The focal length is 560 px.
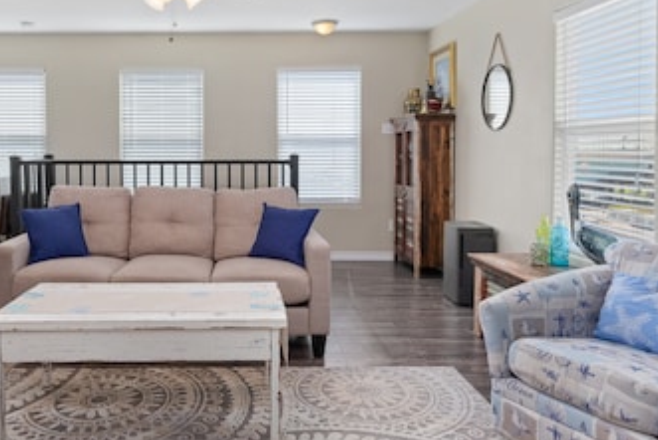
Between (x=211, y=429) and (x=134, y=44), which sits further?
(x=134, y=44)

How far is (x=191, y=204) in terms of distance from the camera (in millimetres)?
3861

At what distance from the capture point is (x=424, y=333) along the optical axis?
386 cm

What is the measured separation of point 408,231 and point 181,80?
287cm

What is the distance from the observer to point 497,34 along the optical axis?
14.7 ft

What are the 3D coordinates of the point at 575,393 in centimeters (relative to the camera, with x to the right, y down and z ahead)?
(84, 59, 218)

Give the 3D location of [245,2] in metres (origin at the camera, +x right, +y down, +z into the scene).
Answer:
(-0.73, -1.88, 4.59)

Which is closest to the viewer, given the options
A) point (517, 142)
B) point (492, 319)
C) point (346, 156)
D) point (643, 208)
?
point (492, 319)

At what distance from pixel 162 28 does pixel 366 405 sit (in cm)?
441

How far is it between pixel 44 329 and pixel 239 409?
3.24 feet

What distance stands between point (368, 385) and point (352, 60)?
13.1 ft

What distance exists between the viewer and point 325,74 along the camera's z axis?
604 cm

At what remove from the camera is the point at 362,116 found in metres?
6.15

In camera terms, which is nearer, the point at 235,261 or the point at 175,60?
the point at 235,261

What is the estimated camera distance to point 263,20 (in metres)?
5.28

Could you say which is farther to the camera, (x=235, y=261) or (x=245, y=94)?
(x=245, y=94)

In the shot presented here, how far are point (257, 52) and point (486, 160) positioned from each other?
266 cm

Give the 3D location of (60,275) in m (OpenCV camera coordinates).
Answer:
(-1.61, 0.33, 3.19)

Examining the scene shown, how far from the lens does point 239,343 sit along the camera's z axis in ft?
7.54

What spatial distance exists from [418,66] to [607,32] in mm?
3043

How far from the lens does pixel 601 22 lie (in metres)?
3.28

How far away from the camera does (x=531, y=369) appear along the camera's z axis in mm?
2326

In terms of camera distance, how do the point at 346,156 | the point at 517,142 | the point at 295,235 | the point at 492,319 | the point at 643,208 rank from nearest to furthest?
the point at 492,319
the point at 643,208
the point at 295,235
the point at 517,142
the point at 346,156
